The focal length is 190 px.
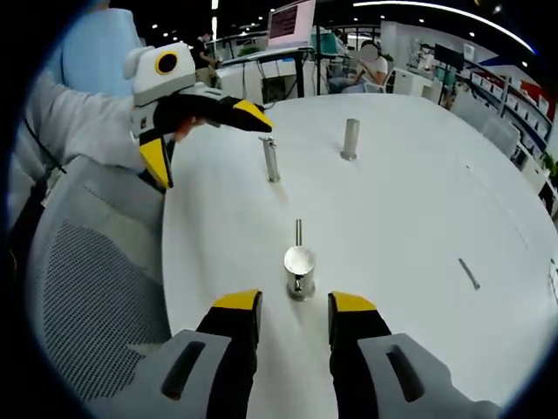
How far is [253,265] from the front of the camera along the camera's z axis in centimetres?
17.3

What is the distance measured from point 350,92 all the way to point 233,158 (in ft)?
6.520

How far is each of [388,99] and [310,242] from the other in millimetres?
674

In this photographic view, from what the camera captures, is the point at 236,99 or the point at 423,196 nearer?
the point at 236,99

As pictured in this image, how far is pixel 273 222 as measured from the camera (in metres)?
0.207

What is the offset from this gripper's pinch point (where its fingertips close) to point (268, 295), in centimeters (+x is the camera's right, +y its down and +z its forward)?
(-2.3, 1.3, 2.8)

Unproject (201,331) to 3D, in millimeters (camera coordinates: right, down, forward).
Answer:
(-39, 53, 63)

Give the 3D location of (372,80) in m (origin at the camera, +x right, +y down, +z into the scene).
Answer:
(0.943, -1.483, 1.529)

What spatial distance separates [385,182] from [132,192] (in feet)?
1.213

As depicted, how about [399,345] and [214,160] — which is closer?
[399,345]

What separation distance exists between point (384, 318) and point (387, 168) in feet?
0.718

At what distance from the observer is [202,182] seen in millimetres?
264

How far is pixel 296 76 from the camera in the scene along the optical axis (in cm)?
71.4

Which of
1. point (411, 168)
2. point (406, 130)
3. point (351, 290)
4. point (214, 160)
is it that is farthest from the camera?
point (406, 130)

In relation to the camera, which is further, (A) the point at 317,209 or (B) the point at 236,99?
(A) the point at 317,209

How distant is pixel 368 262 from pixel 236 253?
0.440ft

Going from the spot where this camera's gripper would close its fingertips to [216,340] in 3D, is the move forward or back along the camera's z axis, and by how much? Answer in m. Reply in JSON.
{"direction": "back", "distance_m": 0.068}

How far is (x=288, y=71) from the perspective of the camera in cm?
156.2

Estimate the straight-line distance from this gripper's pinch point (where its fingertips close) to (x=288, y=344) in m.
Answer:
0.047

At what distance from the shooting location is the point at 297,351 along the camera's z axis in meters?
0.119

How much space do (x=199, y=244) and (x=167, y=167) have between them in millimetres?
108

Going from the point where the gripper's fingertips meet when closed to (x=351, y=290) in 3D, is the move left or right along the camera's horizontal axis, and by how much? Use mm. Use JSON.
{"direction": "right", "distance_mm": 53}

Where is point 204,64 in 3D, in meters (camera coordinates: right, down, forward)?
(-1.500, -2.623, 2.208)

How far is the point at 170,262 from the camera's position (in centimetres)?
17.7

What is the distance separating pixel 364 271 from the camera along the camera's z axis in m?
0.161

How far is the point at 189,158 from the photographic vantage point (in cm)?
32.1

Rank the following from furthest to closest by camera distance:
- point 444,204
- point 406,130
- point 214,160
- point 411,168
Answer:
1. point 406,130
2. point 214,160
3. point 411,168
4. point 444,204
